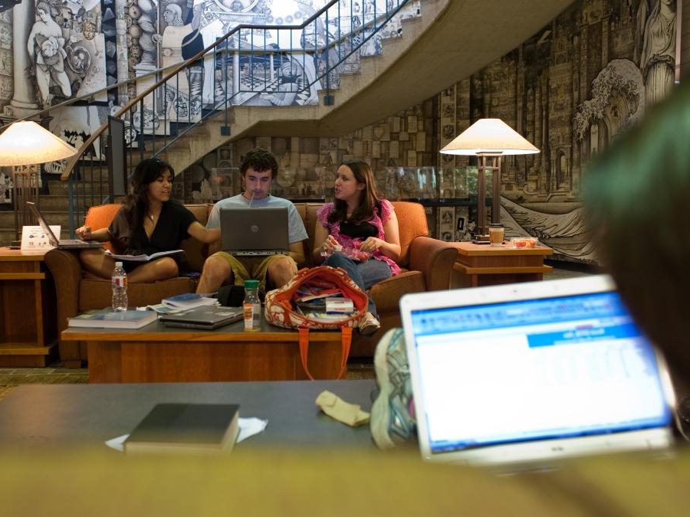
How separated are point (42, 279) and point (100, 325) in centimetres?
149

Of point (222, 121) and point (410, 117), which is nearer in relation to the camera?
point (222, 121)

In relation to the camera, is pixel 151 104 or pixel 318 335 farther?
pixel 151 104

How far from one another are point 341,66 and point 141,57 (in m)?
2.97

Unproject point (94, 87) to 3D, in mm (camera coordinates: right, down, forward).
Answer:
(-3427, -2341, 8522)

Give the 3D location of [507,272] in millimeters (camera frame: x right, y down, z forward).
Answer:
(991, 85, 3933)

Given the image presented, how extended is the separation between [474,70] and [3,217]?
18.1ft

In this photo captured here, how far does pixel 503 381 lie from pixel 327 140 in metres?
8.76

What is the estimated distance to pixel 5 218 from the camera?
7097 millimetres

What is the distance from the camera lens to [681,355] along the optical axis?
238 millimetres

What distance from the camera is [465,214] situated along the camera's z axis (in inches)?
376

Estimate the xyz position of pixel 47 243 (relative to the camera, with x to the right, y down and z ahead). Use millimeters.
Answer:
(-1836, -90, 3833)

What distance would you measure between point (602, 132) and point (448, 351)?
7.70m

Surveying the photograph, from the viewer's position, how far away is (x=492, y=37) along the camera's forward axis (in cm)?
579

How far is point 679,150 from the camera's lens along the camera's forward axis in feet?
0.73

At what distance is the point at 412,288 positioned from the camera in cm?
376

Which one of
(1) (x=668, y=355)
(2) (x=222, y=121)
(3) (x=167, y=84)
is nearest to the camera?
(1) (x=668, y=355)

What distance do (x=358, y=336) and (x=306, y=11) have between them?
23.0 feet

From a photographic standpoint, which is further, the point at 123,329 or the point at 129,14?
the point at 129,14

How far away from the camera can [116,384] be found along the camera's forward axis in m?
1.39

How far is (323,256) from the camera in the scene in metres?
4.00

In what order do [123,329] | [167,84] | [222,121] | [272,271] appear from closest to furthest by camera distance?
[123,329] → [272,271] → [222,121] → [167,84]

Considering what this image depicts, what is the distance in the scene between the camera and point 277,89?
9028 millimetres
